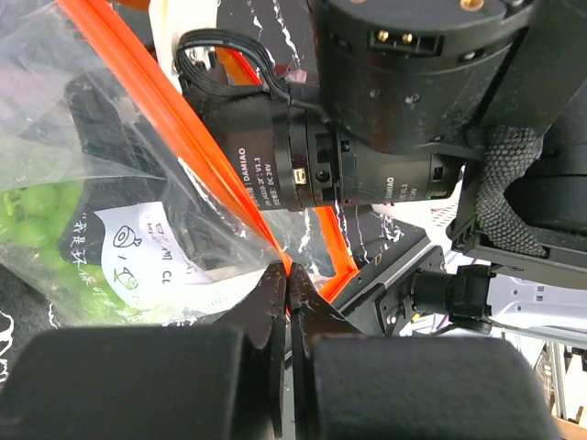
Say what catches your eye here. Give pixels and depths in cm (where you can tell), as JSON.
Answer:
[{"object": "orange-red zip strip", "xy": [165, 110], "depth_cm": 12.3}, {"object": "white label", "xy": [147, 249]}]

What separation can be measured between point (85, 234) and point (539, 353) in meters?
1.27

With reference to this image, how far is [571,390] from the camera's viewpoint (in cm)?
121.4

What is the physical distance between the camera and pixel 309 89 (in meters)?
0.15

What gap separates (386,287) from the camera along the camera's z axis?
1.708 feet

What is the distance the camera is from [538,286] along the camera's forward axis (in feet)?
1.29

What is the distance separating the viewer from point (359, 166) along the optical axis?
14.5 cm

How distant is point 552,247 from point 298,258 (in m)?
0.30

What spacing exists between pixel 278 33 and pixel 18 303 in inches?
13.56

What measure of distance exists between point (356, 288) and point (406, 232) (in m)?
0.14

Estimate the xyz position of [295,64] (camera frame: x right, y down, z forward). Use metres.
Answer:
(0.001, -0.180, 0.403)

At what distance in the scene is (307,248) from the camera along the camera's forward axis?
1.371ft

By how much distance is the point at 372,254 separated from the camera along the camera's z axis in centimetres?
50.4

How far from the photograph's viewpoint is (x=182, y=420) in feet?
0.10

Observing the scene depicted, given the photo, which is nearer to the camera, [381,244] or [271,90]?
[271,90]

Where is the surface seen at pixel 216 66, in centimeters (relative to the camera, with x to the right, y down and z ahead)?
(-3.7, -7.4, 16.8)

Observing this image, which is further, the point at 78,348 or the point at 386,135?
the point at 386,135

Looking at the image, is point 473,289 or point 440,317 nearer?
point 473,289
